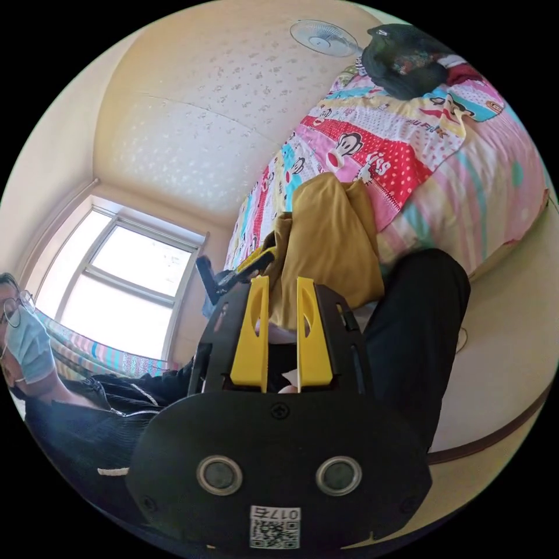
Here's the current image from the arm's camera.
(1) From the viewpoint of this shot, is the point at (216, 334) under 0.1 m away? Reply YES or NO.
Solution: YES
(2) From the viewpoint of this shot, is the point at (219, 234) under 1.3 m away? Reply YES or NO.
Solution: NO
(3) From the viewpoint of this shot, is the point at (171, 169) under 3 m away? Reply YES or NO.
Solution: YES
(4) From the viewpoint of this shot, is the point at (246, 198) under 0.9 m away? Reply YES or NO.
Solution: NO
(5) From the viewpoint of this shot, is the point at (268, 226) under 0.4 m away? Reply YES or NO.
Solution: NO
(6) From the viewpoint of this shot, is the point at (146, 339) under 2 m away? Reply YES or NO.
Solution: YES
